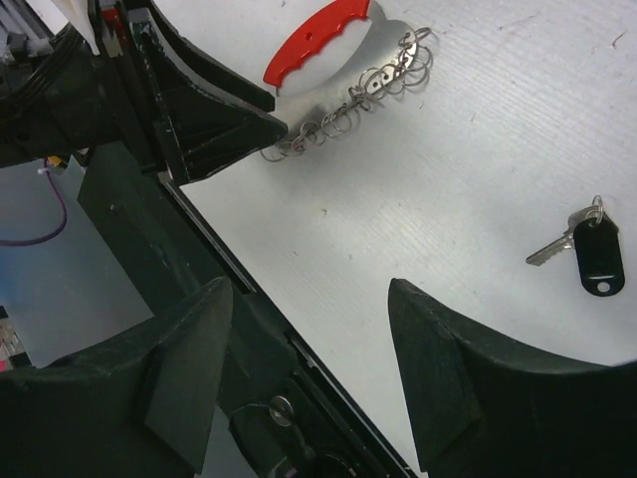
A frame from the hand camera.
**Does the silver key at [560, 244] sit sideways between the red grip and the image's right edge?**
yes

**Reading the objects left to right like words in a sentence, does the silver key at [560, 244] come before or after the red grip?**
after

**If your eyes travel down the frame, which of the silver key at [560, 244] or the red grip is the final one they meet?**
the silver key

